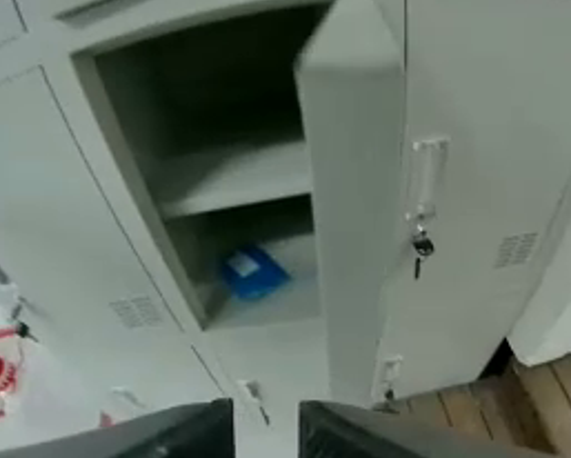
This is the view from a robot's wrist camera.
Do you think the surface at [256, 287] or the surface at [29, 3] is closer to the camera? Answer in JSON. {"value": "surface at [29, 3]"}
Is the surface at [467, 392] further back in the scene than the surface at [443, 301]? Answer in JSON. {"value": true}
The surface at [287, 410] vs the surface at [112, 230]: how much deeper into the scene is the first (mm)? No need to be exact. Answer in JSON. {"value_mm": 374}
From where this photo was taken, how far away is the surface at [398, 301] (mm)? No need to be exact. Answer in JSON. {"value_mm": 514}
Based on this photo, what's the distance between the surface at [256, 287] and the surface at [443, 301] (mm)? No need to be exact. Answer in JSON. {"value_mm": 311}
